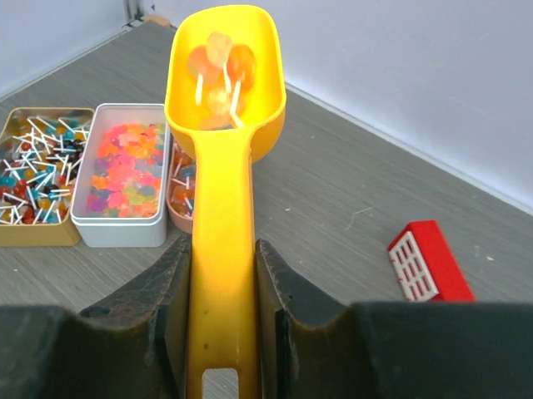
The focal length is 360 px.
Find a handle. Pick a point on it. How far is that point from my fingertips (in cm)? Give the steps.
Where the fingertips would meet: at (224, 247), depth ≈ 14.9 cm
Handle: at (221, 347), depth ≈ 10.7 cm
Forward = object depth - fingertip depth = 10.7 - 14.9 = -4.2 cm
Right of the fingertips ≈ 0.0 cm
Down from the fingertips ≈ 2.5 cm
Straight-line distance = √(forward² + right² + down²) = √((-4.2)² + 0.0² + 2.5²) = 4.9 cm
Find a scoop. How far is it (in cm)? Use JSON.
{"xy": [224, 150], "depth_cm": 14.6}
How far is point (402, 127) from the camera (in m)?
0.56
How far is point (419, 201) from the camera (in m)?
0.50
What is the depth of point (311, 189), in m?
0.50
